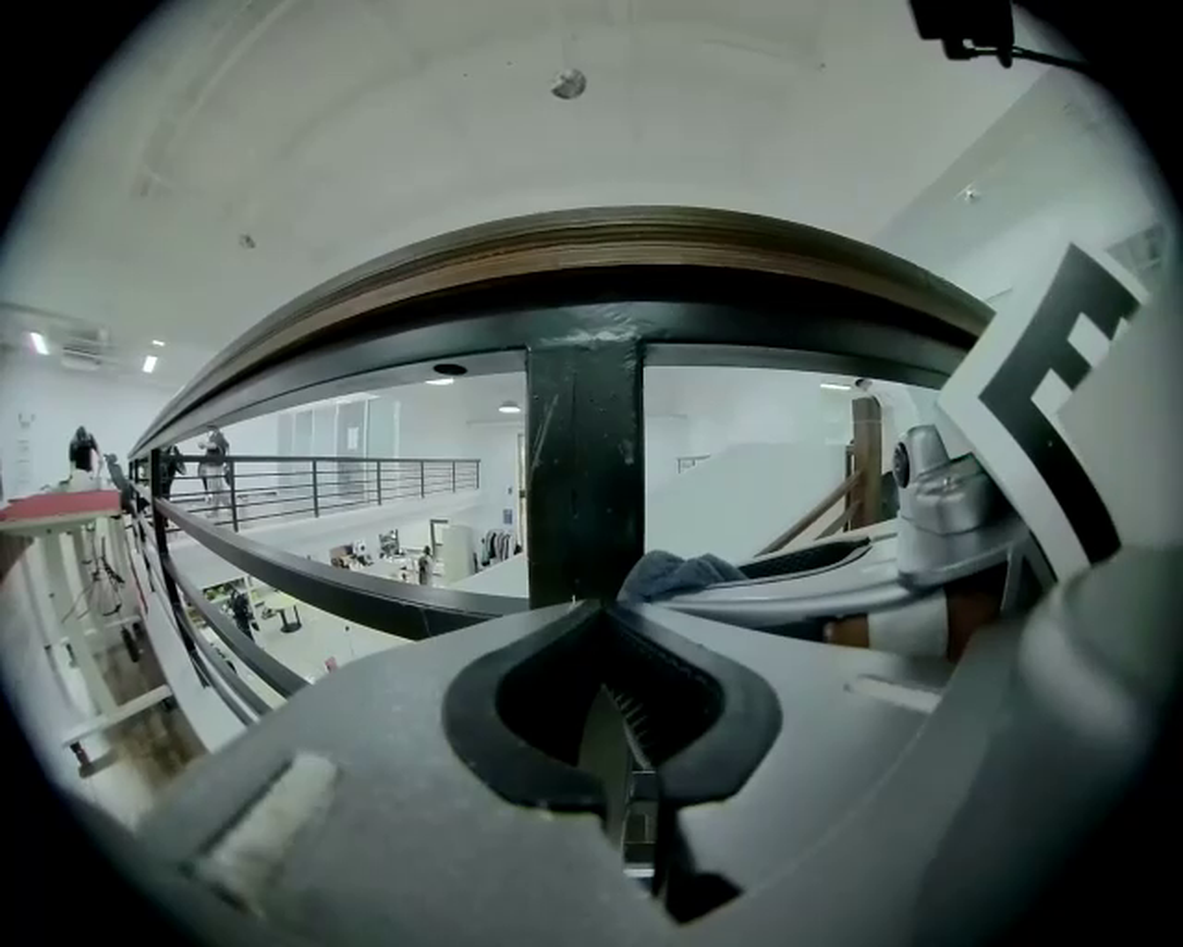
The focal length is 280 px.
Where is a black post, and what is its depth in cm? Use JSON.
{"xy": [583, 472], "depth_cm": 12.3}
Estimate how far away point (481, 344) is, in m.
0.13
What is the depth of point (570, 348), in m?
0.12
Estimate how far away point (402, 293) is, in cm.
11.7
